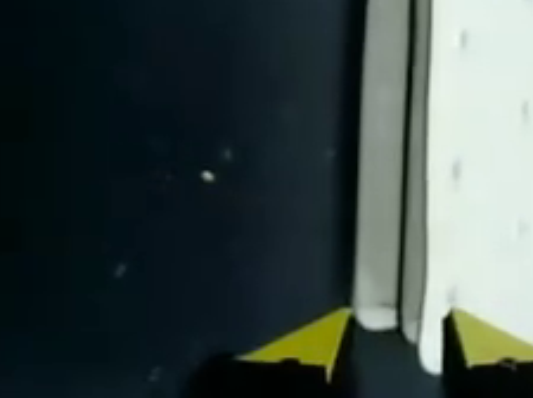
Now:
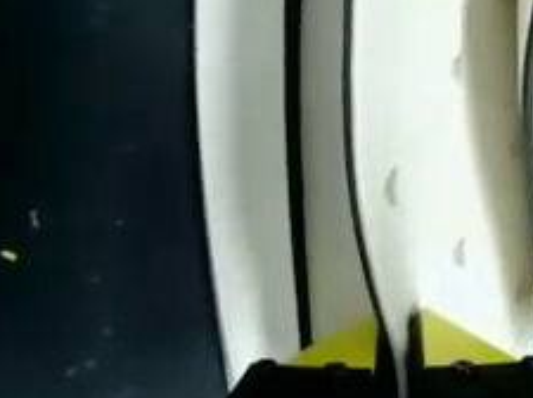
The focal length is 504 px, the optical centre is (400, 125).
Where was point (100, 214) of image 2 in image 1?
[267, 156]
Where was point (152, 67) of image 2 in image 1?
[302, 70]
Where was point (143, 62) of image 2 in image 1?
[297, 66]
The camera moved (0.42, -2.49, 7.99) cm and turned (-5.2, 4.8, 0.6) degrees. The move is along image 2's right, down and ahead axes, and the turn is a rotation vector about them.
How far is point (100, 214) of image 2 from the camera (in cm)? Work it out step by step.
Same point in image 1: (267, 156)
Lens distortion: too large to triangulate
Depth ≈ 10.1 cm
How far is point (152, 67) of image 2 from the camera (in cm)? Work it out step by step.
Same point in image 1: (302, 70)
Lens distortion: too large to triangulate
Depth ≈ 11.0 cm
